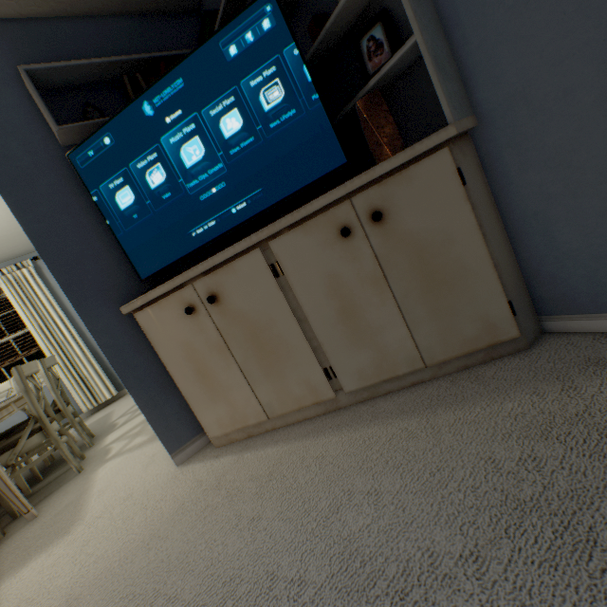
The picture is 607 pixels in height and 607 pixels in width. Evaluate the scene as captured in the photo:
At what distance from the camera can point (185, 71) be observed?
1.33 meters

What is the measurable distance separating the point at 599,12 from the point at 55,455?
16.3ft

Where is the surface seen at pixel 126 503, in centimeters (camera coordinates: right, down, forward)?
(-96, 109, 165)

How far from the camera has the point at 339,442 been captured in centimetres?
128

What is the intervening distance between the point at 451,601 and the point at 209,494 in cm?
107

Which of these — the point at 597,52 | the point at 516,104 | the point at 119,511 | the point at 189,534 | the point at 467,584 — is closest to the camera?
the point at 467,584

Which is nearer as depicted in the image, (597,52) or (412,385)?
(597,52)

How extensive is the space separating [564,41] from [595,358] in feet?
3.28

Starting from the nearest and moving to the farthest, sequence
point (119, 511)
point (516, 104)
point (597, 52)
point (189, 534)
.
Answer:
point (597, 52)
point (516, 104)
point (189, 534)
point (119, 511)

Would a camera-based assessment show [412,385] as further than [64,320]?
No

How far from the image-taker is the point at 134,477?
190 centimetres

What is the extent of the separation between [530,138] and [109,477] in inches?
116

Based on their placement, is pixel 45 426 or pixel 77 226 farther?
pixel 45 426

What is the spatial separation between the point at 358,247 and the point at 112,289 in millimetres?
1360

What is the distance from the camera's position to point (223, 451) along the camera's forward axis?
1669mm

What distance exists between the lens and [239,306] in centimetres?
145

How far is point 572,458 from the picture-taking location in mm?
785

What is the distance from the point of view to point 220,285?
1436 millimetres

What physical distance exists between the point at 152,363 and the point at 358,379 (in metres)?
1.17

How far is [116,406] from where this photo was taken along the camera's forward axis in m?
4.30

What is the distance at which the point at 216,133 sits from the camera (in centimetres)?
137

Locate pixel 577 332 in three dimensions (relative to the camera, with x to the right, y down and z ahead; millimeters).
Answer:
(1098, 116, 1218)

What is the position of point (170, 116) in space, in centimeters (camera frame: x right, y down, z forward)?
(-61, -86, 139)
